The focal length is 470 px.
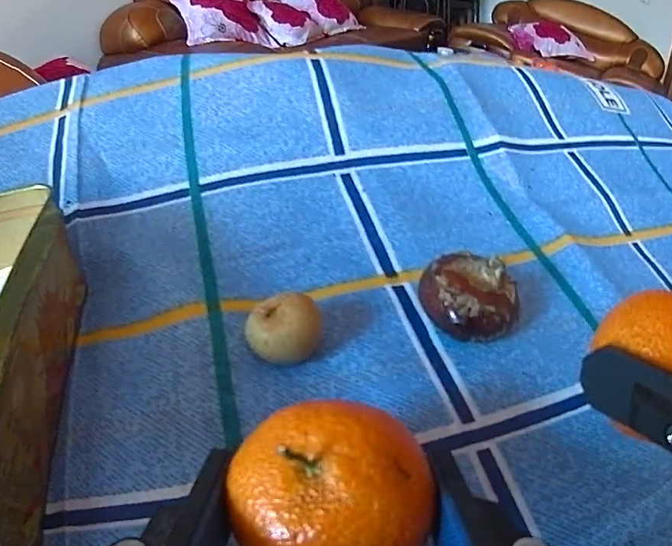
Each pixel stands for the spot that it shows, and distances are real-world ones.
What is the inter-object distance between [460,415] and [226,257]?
12.1 centimetres

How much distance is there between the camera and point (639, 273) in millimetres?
216

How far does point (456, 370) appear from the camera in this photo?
0.17 meters

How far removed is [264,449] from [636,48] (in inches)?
149.48

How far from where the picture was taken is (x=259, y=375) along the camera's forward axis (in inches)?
6.34

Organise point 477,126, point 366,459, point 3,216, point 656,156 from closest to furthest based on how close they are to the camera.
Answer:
point 366,459 → point 3,216 → point 477,126 → point 656,156

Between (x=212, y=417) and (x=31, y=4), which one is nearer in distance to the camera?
(x=212, y=417)

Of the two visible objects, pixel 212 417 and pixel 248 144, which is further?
pixel 248 144

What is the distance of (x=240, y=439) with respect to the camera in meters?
0.14

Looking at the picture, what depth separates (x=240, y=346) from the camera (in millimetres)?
170

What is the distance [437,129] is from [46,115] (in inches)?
9.27

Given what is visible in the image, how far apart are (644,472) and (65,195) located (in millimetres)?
290

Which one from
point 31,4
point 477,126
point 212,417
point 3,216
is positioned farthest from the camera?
point 31,4

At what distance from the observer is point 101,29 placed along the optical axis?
2.04 metres

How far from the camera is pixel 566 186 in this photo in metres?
0.26

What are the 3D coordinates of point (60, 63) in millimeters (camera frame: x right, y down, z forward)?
(-1101, -901, 1552)

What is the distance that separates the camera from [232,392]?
0.15 metres

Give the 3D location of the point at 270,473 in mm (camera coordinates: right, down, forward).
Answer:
(-13, 39, 87)

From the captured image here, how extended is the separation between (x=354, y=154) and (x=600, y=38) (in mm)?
3561

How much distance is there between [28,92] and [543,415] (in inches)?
13.29

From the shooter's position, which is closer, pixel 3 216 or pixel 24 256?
pixel 24 256

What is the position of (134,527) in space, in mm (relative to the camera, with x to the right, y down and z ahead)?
(-60, 72, 114)

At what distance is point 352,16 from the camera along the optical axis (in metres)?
2.71
